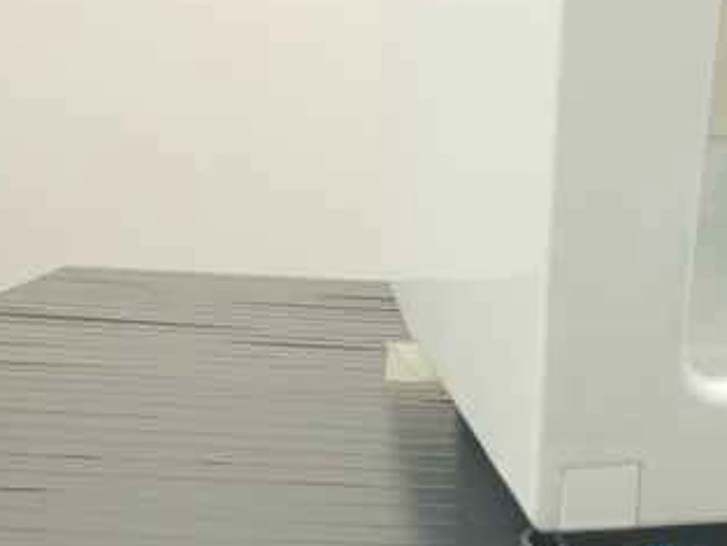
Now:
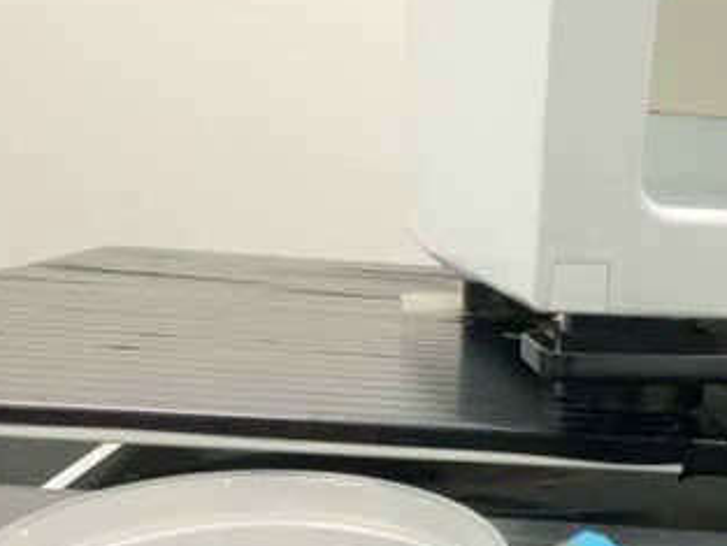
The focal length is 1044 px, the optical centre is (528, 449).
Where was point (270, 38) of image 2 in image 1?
[250, 169]
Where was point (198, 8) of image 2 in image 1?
[171, 137]
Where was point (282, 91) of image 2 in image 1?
[264, 225]
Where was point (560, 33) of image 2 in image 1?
[574, 321]
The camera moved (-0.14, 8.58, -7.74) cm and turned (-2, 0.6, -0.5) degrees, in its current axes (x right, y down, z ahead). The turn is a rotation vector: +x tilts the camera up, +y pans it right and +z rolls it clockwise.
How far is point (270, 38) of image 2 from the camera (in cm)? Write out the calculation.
In image 1: (250, 169)
Lens distortion: small
With the camera's turn undone = (250, 169) rotated by (2, -0.6, 0.5) degrees = (238, 126)
Disparity in y = 126 - 38 = 88 px
Pixels from centre = 126 - 449 = -323 px
Depth = (focal length * move down - pixels from centre * move ahead) / disparity = (1044 * 8.58 - (-323) * (-7.74)) / 88 = (8957.52 - 2500.02) / 88 = 6457.5 / 88 = 73.4 cm
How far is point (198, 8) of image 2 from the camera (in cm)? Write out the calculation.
In image 1: (171, 137)
Lens distortion: small
With the camera's turn undone = (171, 137) rotated by (2, -0.6, 0.5) degrees = (158, 92)
Disparity in y = 92 - 8 = 84 px
Pixels from centre = 92 - 449 = -357 px
Depth = (focal length * move down - pixels from centre * move ahead) / disparity = (1044 * 8.58 - (-357) * (-7.74)) / 84 = (8957.52 - 2763.18) / 84 = 6194.34 / 84 = 73.7 cm
